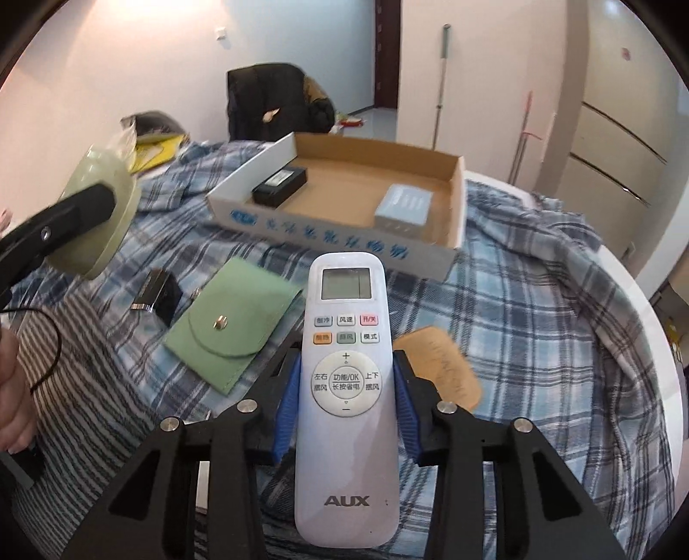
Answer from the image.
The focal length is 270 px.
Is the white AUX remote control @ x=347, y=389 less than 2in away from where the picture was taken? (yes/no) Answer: no
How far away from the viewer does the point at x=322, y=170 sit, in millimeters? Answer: The point at x=322, y=170 sits about 327mm away.
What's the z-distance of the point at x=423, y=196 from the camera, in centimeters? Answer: 25.2cm from the camera.
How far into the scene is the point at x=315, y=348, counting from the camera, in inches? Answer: The point at x=315, y=348 sits about 4.3in away.
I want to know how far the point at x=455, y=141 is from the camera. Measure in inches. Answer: The depth is 52.1in.
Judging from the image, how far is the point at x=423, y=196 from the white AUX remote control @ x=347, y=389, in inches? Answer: Around 8.5in, point to point.
